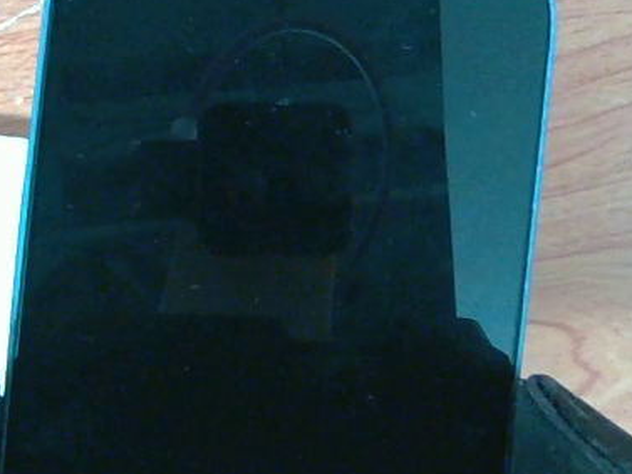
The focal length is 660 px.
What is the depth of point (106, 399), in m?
0.09
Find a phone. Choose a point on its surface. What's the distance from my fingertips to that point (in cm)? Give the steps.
Where the fingertips would meet: pixel (257, 397), depth ≈ 9.6 cm
Phone: pixel (290, 109), depth ≈ 9.0 cm
Forward = object depth - fingertip depth = 9.0 - 9.6 = -0.6 cm
Right of the fingertips ≈ 0.4 cm
Down from the fingertips ≈ -4.1 cm
Distance = √(forward² + right² + down²) = √((-0.6)² + 0.4² + (-4.1)²) = 4.2 cm
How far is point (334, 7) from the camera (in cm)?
9.0
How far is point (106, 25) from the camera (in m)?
0.09
